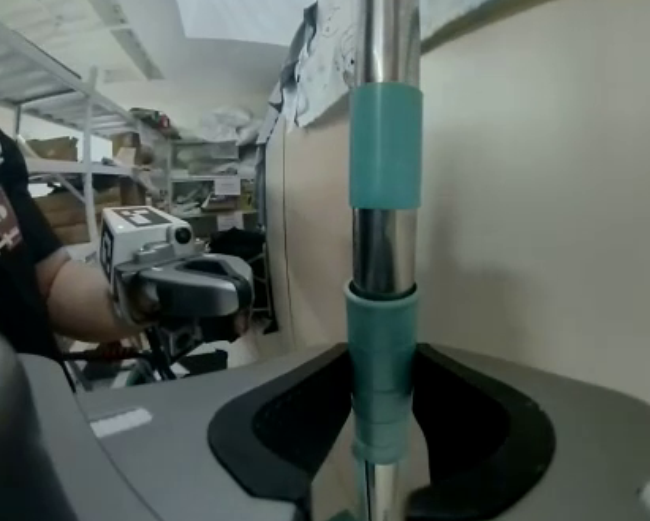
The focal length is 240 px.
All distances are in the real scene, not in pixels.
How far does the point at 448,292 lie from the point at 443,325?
1.26 inches

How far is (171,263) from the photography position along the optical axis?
22.7 centimetres

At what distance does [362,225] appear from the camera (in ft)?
0.289

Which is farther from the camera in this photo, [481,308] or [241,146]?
[241,146]

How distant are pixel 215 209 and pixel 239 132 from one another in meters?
0.958

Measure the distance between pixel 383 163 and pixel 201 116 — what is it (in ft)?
10.567

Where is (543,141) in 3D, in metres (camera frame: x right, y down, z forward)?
(0.112, -0.061, 0.082)

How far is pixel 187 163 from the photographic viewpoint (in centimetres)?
267.7

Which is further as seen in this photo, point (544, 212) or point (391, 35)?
point (544, 212)

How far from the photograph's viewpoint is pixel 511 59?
0.271ft

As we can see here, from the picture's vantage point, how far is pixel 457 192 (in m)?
0.149

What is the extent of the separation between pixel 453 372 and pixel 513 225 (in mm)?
94

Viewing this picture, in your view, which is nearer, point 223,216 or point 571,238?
point 571,238

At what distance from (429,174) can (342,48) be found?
0.771 ft

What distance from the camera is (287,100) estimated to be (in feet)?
2.396

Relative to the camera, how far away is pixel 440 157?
15.9 cm

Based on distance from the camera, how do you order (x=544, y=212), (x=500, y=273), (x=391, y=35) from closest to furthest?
(x=391, y=35), (x=544, y=212), (x=500, y=273)

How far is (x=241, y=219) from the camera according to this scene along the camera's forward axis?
2.950 metres

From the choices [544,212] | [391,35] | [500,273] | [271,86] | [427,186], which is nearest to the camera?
[391,35]

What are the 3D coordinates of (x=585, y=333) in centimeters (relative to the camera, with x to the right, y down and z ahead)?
(12.7, 4.2, 7.5)

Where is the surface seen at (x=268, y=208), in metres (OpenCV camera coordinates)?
(-0.414, -0.366, 1.703)

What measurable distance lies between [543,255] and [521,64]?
0.372 ft

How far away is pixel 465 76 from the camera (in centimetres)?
11.7
